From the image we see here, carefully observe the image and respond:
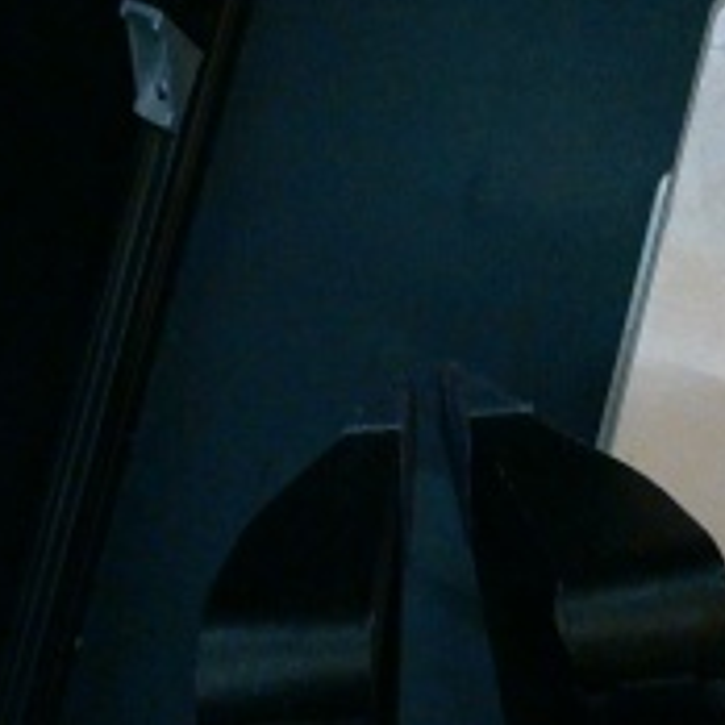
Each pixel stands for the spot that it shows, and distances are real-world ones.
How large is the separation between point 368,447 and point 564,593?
0.044 metres

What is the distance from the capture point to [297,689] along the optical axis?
0.073 meters

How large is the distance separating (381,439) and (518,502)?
0.096 feet

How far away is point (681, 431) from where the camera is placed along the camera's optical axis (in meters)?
0.122

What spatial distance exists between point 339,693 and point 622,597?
1.26 inches

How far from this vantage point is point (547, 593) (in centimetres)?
7.8

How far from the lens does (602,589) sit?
0.236ft

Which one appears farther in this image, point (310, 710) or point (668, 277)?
point (668, 277)

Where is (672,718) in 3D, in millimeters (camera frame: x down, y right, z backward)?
(29, 33, -69)

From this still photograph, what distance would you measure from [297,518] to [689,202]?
9.0 cm

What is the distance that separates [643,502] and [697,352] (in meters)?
0.050

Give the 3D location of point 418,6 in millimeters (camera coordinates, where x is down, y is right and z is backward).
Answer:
(-120, 25, -282)

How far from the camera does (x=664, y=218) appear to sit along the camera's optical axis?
12.5 cm

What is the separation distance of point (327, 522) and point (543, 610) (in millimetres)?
29

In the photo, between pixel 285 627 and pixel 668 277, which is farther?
pixel 668 277

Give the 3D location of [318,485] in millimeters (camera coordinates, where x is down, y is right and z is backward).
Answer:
(13, -6, -98)

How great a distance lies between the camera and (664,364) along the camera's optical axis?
12.4cm

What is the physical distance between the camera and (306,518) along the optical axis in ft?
0.295

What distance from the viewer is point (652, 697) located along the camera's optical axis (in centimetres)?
7.1

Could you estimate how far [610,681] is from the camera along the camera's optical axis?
71 millimetres
